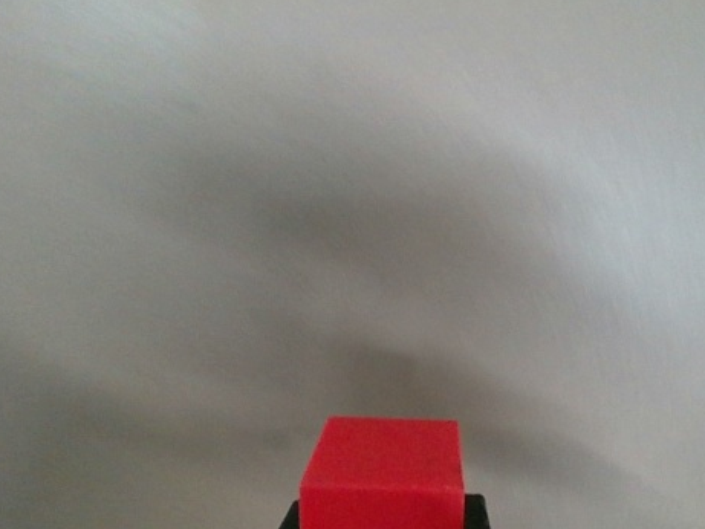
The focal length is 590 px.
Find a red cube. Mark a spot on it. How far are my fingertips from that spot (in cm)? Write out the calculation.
Where the fingertips would meet: pixel (386, 528), depth ≈ 16.4 cm
Red cube: pixel (383, 494), depth ≈ 12.5 cm
Forward = object depth - fingertip depth = 12.5 - 16.4 = -3.9 cm
Right of the fingertips ≈ 0.2 cm
Down from the fingertips ≈ -2.1 cm
Total distance = sqrt(forward^2 + right^2 + down^2) = sqrt((-3.9)^2 + 0.2^2 + (-2.1)^2) = 4.4 cm
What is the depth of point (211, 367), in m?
0.215
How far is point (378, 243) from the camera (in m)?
0.199
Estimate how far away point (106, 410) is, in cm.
22.3
